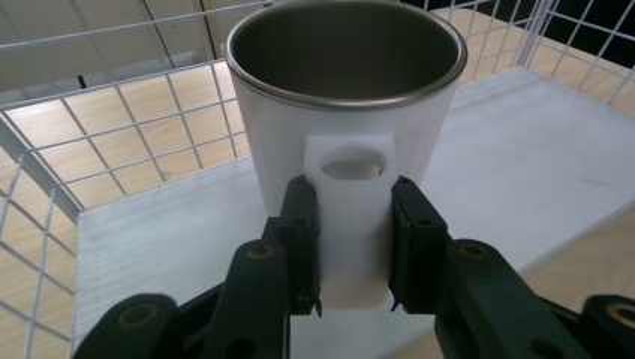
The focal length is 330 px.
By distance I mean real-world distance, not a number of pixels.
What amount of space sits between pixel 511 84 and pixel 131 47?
1.939 metres

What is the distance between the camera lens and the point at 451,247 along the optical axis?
0.071 m

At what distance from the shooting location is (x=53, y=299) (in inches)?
6.87

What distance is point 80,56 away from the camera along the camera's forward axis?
69.12 inches

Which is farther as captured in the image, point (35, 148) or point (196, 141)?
point (196, 141)

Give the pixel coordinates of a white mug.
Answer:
[345,96]

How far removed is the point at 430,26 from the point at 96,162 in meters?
0.249

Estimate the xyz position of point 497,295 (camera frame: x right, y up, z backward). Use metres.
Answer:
(0.031, -0.020, -0.056)

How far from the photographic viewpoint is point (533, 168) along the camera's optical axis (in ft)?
0.705

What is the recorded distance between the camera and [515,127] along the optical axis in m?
0.246

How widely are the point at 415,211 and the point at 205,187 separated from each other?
16.4 centimetres

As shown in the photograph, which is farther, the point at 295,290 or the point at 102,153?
the point at 102,153

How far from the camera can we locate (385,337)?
14.4 cm

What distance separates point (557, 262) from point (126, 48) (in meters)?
2.055

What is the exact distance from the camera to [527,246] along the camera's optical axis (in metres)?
0.173

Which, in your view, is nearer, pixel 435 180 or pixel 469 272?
pixel 469 272

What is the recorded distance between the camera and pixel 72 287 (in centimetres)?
17.5

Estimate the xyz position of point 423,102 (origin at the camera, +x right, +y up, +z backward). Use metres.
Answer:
(0.029, 0.021, -0.090)
